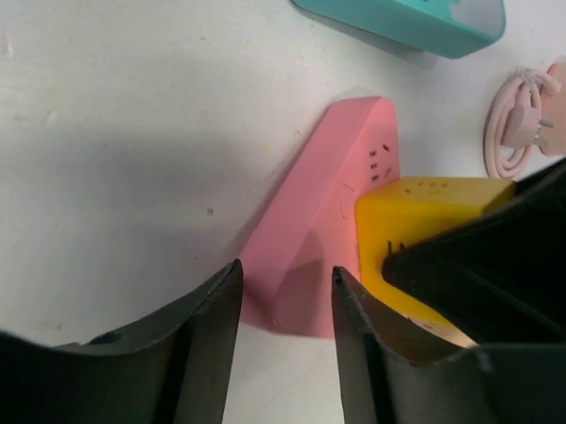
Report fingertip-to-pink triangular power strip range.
~18 millimeters.
